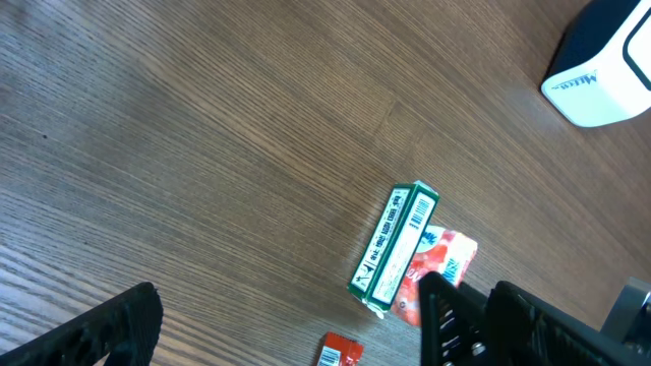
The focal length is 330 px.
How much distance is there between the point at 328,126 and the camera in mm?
254

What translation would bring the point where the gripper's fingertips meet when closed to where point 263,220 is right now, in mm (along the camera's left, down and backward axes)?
(44, -8, -142)

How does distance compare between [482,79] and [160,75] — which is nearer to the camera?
[160,75]

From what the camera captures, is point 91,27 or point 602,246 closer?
point 91,27

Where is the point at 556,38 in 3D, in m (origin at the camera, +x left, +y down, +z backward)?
(-0.248, -0.157, -0.352)

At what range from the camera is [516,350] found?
0.083 metres

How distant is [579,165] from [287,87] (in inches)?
13.58

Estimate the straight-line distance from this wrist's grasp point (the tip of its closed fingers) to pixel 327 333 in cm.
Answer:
18.2

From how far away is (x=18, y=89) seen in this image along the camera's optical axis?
183 mm

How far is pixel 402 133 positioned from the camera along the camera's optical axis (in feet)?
0.919

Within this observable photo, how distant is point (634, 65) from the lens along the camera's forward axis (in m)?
0.295

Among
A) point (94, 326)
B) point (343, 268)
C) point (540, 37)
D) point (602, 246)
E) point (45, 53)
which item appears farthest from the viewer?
point (602, 246)

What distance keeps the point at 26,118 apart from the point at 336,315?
0.783ft

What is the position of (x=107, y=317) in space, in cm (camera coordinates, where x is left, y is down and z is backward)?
(4.9, 3.0, -7.3)

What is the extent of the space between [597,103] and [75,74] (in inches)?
17.17

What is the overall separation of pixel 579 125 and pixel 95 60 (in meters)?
0.449

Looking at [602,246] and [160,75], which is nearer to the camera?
[160,75]

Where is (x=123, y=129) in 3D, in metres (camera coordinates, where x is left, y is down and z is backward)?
(0.126, -0.034, -0.203)

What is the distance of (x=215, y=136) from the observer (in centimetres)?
22.3

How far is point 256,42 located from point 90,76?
0.347 feet

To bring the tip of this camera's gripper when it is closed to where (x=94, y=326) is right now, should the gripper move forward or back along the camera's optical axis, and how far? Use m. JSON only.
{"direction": "back", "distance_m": 0.026}

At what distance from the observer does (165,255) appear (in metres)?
0.213

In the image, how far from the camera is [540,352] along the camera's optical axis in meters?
0.074

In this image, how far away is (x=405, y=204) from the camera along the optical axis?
9.75 inches

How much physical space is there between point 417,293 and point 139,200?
0.644 feet

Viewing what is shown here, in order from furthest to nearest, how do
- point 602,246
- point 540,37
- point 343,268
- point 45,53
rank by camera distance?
point 602,246, point 540,37, point 343,268, point 45,53

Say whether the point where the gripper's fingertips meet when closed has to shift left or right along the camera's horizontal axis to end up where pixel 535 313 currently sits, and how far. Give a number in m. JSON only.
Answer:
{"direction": "right", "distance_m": 0.049}
